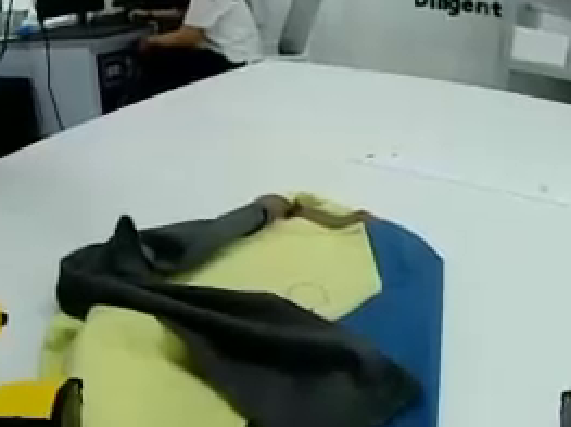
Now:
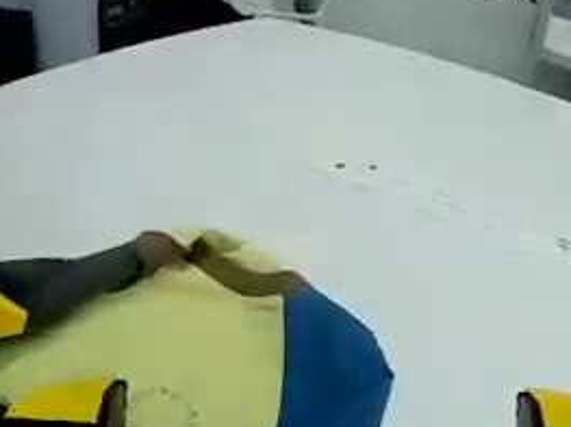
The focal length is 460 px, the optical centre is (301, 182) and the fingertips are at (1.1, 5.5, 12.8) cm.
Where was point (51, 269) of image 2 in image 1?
[195, 228]
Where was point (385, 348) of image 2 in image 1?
[435, 248]
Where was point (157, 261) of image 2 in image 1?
[274, 212]
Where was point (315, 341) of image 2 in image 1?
[390, 245]
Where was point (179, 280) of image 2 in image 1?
[287, 226]
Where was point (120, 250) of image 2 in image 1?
[246, 208]
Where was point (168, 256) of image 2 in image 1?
[280, 210]
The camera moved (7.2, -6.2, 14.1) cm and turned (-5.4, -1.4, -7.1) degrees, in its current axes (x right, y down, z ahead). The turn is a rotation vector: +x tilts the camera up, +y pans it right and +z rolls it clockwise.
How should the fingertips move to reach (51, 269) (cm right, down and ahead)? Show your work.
Same point in image 1: (195, 228)
Lens distortion: too large to triangulate
Estimated depth: about 23.9 cm
Right of the camera: about -14.8 cm
Down from the camera: about 5.2 cm
From the fingertips = (right, down, depth) - fingertips = (-14.8, 5.2, 23.9) - (1.1, 5.5, 12.8) = (-15.9, -0.3, 11.1) cm
Between the fingers? no
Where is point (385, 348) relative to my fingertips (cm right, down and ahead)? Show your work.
Same point in image 1: (435, 248)
Lens distortion: small
Corrected for the turn = (435, 248) rotated by (5.4, 1.4, 7.1) degrees = (439, 221)
Parallax in y = 221 - 348 = -127 px
Pixels from centre = 221 - 182 = 39 px
Depth = (focal length * move down - pixels from centre * move ahead) / parallax = (460 * (-6.2) - 39 * 14.1) / (-127) = (-2852 - 549.9) / (-127) = -3401.9 / (-127) = 26.8 cm
Right of the camera: about 5.2 cm
Down from the camera: about 10.3 cm
From the fingertips = (right, down, depth) - fingertips = (5.2, 10.3, 26.8) - (1.1, 5.5, 12.8) = (4.1, 4.8, 14.0) cm
Between the fingers? no
